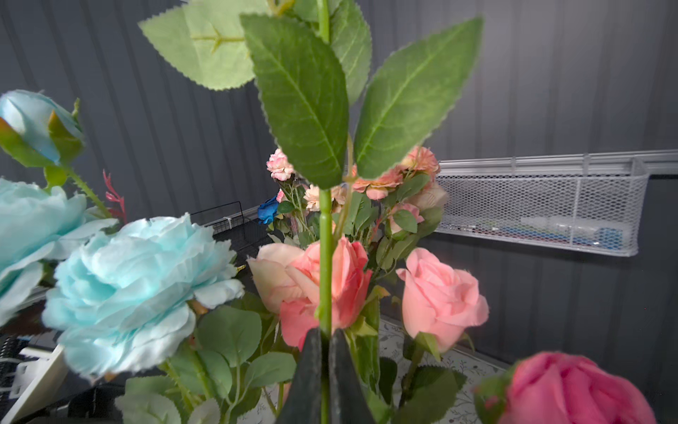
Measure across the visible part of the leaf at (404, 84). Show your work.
Real span ≈ 2.2 cm
Edge pixels: (380, 67), (445, 115)
Span in the image = √((445 − 380)² + (115 − 67)²) = 81 px
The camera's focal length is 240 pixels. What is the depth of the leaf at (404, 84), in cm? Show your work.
Depth = focal length × real span ÷ span in the image = 240 × 2.2 ÷ 81 = 6.5 cm
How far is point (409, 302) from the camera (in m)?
0.17
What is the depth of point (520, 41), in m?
0.42
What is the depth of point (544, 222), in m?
0.41
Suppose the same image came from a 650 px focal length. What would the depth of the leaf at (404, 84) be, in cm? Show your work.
Depth = focal length × real span ÷ span in the image = 650 × 2.2 ÷ 81 = 17.7 cm
